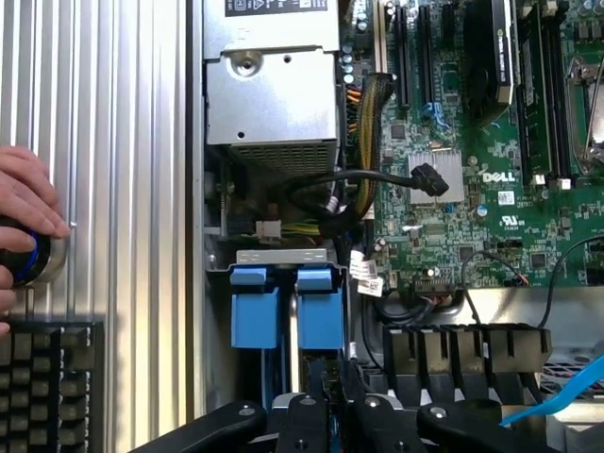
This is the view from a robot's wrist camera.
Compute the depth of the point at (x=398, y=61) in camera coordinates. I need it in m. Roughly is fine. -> 0.32m.
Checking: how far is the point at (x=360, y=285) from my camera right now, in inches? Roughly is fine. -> 10in.
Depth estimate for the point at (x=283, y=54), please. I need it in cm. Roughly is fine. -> It's 18cm away.
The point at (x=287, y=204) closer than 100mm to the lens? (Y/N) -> N.
